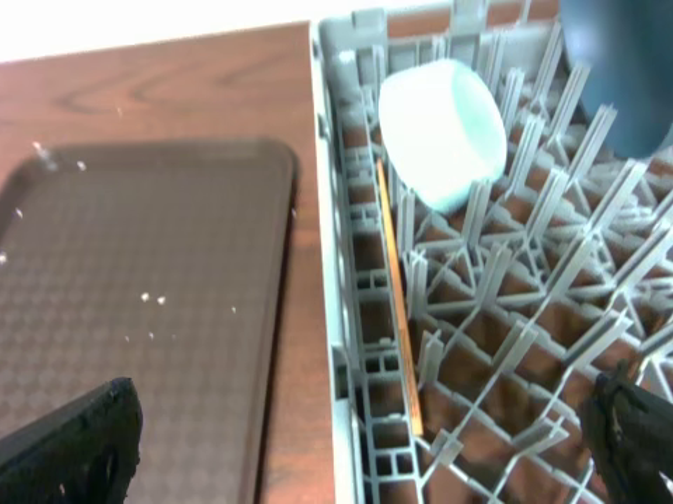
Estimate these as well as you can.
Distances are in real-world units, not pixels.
The estimated distance from point <404, 434> to point <213, 121> is 37.7 cm.
From where the picture was taken, point <610, 325> is about 25.2 cm away.
From point <341, 289> to point <511, 157> it is 23.9 cm.
